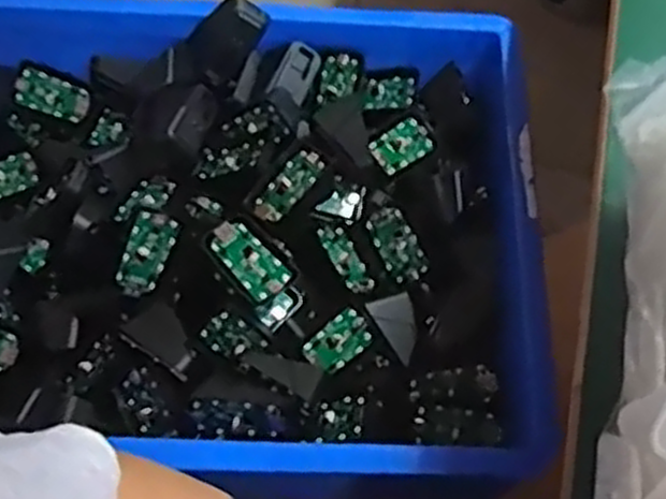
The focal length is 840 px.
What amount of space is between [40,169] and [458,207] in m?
0.344

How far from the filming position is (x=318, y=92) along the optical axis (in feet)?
2.349

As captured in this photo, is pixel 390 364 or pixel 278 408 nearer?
pixel 278 408

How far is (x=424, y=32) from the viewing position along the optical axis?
71.3cm

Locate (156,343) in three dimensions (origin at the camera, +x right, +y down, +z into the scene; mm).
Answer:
(-124, 67, 587)

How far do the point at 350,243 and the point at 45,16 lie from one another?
324 mm

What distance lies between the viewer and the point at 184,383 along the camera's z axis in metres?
0.584

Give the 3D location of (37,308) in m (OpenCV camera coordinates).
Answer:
(-0.223, 0.046, 0.634)

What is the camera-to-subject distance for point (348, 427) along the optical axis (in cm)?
56.3

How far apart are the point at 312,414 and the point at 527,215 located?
0.220 meters

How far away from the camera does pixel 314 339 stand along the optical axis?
0.603 m

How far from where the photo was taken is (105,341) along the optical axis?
606 mm

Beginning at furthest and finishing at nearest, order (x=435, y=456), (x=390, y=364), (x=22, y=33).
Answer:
(x=22, y=33) > (x=390, y=364) > (x=435, y=456)

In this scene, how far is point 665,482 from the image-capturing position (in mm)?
350

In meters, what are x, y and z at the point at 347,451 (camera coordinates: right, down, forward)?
(0.010, 0.131, 0.533)

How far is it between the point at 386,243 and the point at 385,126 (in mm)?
92

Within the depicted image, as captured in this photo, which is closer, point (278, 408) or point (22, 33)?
point (278, 408)

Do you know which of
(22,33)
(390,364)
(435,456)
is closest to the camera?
(435,456)

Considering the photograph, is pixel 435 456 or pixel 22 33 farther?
pixel 22 33

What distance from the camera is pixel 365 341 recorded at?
0.627 metres

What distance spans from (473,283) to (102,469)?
1.148 feet

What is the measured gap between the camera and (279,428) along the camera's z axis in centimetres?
55.4

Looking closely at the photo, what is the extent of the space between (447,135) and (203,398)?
0.336 meters
